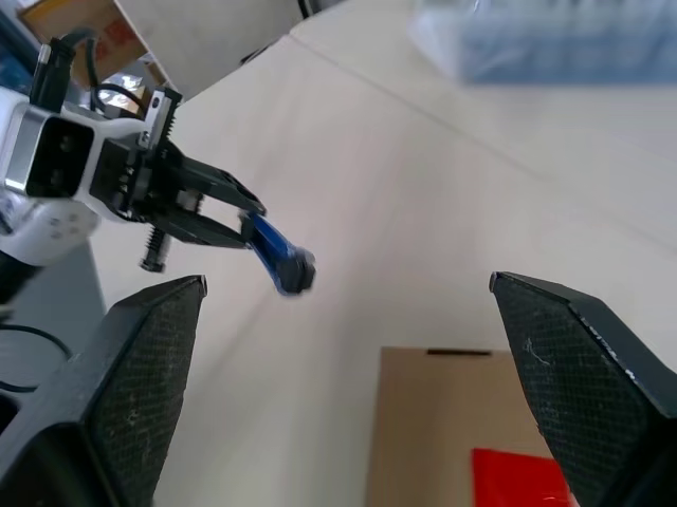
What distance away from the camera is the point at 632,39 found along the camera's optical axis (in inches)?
14.85

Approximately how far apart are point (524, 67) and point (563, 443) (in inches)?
17.61

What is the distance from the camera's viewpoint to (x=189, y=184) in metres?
0.23

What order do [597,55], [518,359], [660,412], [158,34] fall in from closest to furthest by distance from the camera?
[660,412] < [518,359] < [597,55] < [158,34]

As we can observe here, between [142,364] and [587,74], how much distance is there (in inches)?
18.04

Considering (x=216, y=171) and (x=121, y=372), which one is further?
(x=216, y=171)

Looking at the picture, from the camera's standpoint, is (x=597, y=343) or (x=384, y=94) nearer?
(x=597, y=343)

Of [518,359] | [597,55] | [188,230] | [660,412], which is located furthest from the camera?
[597,55]

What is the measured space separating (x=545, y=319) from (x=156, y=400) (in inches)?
2.86

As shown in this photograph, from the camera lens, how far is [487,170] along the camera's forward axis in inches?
14.55

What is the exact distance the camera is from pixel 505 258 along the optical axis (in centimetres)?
30.8

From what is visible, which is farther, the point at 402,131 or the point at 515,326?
the point at 402,131

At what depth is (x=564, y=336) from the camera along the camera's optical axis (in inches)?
2.90

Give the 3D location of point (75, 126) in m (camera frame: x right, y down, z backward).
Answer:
(-0.123, -0.060, -0.202)

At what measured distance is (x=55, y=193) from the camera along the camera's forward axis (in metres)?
0.20

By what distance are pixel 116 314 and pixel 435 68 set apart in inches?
19.45

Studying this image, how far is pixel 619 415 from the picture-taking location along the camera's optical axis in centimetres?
6.1

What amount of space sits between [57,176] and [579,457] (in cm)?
22.8

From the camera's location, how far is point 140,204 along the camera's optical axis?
0.23 meters

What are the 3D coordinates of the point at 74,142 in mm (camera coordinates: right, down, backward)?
(-125, -53, -204)

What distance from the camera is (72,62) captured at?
0.20 metres

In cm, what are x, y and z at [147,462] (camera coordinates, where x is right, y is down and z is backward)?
(-3.1, 3.5, -7.0)

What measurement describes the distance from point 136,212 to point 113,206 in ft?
0.04
